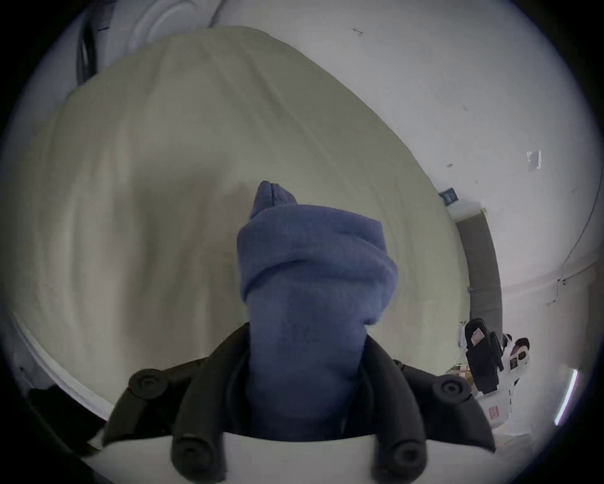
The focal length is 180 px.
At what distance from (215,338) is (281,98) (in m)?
0.408

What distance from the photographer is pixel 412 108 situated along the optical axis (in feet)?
2.095

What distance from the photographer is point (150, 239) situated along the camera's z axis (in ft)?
0.404

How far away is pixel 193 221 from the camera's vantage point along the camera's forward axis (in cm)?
15.2

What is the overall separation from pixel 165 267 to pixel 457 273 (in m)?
1.217

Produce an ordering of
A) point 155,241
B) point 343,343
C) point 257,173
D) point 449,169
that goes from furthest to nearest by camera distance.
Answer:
point 449,169 → point 257,173 → point 155,241 → point 343,343

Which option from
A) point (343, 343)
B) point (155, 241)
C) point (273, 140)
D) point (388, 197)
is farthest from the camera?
point (388, 197)

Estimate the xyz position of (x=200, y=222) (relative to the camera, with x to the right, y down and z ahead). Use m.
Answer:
(-0.100, -0.020, 0.156)

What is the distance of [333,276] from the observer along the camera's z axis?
8.0cm

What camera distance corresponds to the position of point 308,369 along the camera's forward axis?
0.062m

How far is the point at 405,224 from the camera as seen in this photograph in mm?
419

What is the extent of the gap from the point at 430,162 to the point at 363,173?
3.143ft

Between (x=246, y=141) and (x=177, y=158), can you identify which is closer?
(x=177, y=158)

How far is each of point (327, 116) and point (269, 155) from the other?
241 mm

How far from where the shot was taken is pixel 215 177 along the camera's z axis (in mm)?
176

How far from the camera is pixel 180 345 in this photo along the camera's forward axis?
0.383ft

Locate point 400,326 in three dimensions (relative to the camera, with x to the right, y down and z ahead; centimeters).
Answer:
(20.3, 17.3, 30.6)

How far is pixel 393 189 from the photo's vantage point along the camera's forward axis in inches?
16.97

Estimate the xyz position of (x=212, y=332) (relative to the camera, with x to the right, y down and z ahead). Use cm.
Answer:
(-8.4, 8.4, 13.9)

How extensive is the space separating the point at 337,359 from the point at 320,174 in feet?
0.862

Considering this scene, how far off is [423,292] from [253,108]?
22.58 inches

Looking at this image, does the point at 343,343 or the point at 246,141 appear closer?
the point at 343,343

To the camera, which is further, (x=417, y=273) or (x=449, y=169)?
(x=449, y=169)
